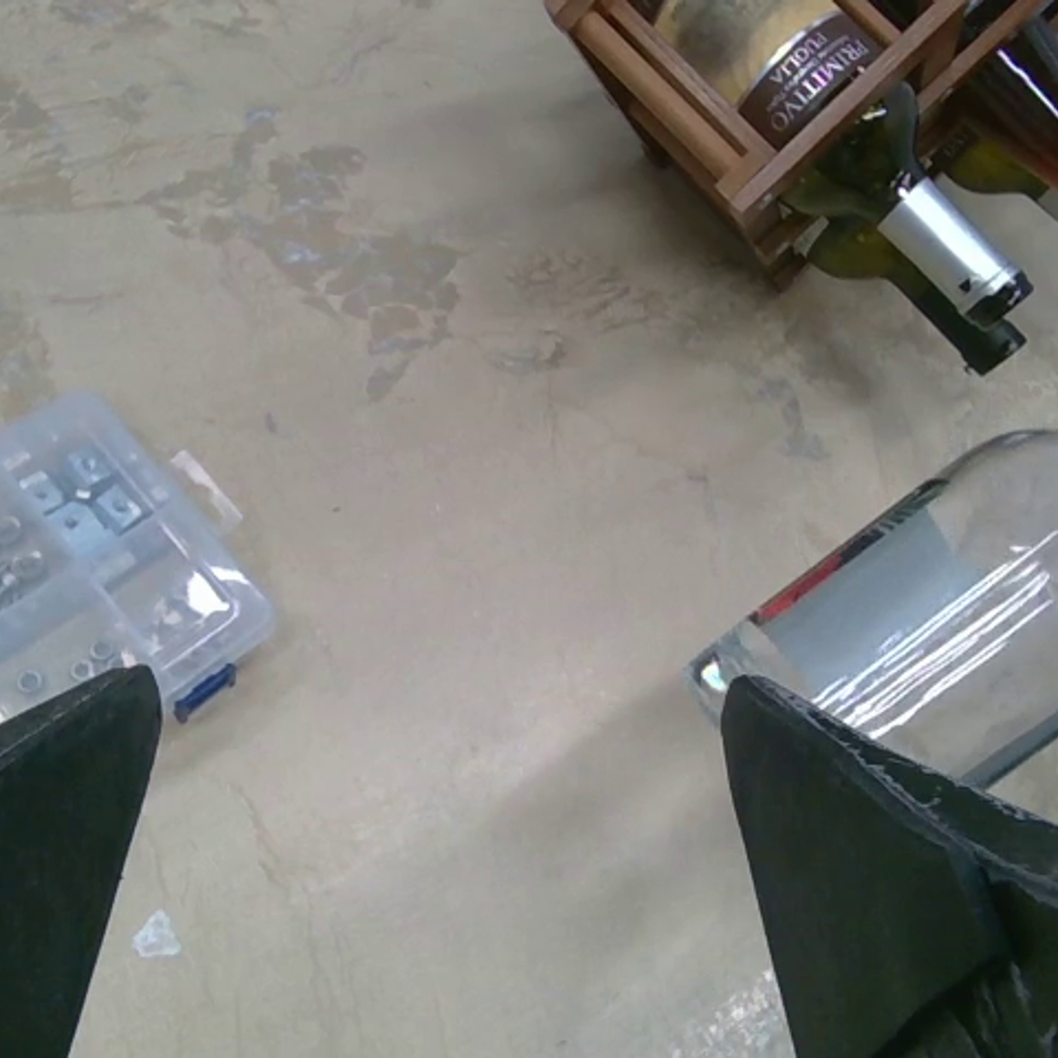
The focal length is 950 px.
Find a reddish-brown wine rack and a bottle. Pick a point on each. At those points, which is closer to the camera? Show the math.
Reddish-brown wine rack: pixel (708, 146), depth ≈ 39.6 cm
Bottle: pixel (997, 594), depth ≈ 29.3 cm
Compare the depths: 29.3 < 39.6
Answer: bottle
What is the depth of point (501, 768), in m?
0.427
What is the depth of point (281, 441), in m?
0.465
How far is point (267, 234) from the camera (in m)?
0.515
